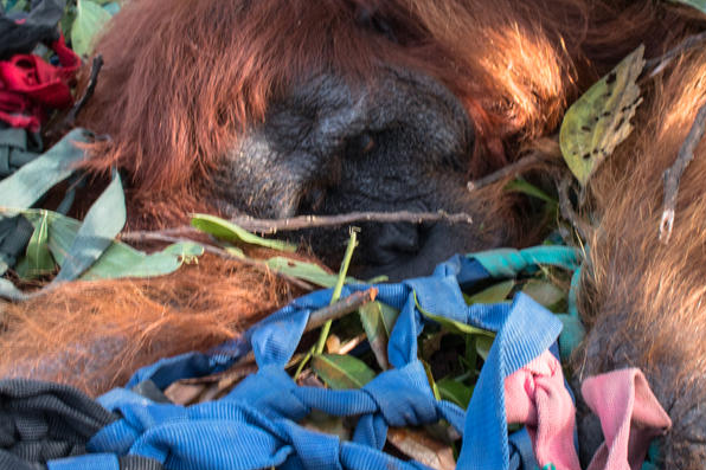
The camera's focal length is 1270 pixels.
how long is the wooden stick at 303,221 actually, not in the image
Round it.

0.26 metres

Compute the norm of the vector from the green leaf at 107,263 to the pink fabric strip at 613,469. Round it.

0.42 metres

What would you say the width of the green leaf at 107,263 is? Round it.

0.04 metres

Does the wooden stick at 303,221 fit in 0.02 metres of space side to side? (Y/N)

Y

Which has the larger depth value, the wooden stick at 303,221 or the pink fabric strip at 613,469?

the wooden stick

